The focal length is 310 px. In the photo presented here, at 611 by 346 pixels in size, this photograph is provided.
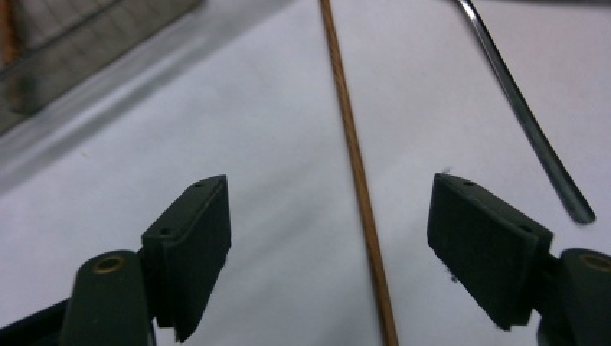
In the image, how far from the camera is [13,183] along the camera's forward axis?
0.15m

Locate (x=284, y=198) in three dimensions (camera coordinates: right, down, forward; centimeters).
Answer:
(-1.0, 1.2, 15.3)

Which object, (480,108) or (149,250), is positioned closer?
(149,250)

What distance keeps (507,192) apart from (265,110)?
13.0 cm

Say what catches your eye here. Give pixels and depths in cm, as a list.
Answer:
- thin wooden stick (356, 179): 15.5 cm

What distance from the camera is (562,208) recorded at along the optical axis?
0.16 m

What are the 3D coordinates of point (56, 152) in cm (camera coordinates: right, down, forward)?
(-12.2, -1.0, 15.2)

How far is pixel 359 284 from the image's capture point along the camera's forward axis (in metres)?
0.15

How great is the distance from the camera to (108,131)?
155mm

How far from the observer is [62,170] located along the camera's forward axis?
151 mm

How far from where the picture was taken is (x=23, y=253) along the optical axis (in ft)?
0.48

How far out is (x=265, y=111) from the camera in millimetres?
159

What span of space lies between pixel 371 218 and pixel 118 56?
0.15m

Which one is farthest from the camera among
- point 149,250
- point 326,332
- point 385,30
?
point 385,30

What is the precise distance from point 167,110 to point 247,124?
0.04 m

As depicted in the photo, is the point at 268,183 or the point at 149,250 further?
the point at 268,183

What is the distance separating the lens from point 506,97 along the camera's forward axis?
0.541 ft

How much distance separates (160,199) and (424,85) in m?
0.15
